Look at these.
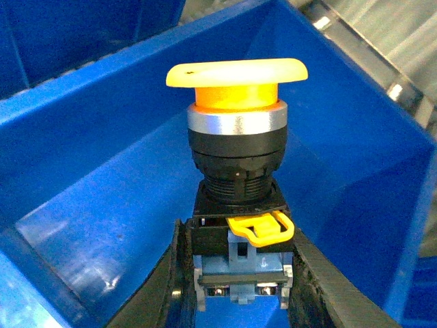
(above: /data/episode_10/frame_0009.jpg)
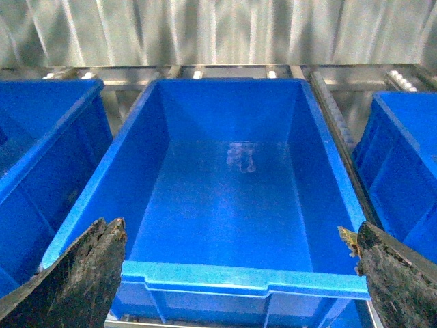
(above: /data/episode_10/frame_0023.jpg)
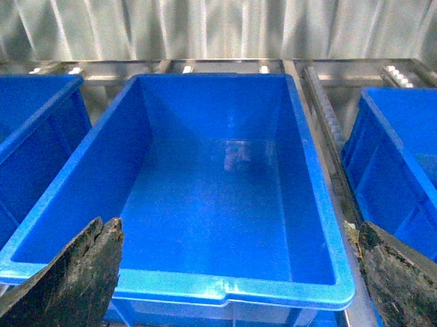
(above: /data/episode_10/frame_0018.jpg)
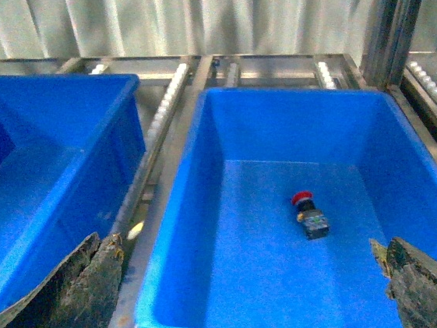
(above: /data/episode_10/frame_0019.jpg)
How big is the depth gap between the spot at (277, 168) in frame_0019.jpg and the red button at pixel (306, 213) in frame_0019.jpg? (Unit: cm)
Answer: 14.5cm
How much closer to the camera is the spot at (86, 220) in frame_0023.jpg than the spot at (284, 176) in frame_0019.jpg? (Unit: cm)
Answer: 28.5cm
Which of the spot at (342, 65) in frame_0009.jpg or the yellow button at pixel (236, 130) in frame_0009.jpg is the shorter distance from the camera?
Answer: The yellow button at pixel (236, 130) in frame_0009.jpg
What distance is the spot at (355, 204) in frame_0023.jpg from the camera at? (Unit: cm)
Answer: 34.2cm
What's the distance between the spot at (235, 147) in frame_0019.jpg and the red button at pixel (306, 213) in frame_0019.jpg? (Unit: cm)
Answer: 22.3cm
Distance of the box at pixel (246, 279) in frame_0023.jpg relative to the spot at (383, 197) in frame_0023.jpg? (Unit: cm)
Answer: 37.1cm
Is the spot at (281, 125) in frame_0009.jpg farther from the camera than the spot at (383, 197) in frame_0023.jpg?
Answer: No
